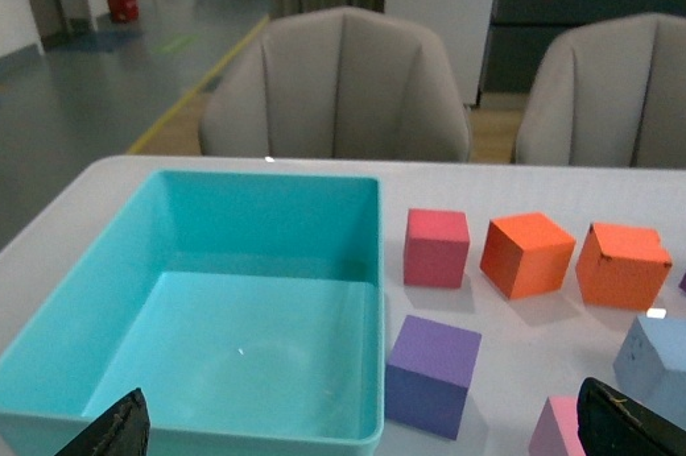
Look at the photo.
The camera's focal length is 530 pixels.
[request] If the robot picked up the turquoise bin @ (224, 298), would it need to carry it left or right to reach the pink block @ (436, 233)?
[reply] Right.
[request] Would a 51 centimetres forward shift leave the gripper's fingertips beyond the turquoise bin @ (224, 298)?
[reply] Yes.
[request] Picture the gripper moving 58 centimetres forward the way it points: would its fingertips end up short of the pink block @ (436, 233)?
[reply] No.
